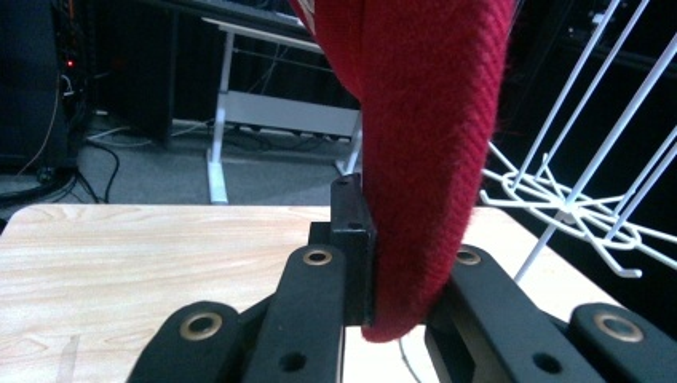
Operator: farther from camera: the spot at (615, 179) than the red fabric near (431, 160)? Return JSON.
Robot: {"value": true}
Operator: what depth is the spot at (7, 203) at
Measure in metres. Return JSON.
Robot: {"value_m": 1.135}
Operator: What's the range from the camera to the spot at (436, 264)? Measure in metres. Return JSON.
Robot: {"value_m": 0.071}
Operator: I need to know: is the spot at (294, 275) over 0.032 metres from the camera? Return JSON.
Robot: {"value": true}
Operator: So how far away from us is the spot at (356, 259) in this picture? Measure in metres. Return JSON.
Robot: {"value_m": 0.081}
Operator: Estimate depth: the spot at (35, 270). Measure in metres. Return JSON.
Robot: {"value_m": 0.318}
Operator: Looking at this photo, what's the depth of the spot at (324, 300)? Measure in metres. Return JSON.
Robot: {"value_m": 0.061}
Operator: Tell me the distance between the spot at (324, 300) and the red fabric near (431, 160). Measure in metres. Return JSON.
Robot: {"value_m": 0.032}
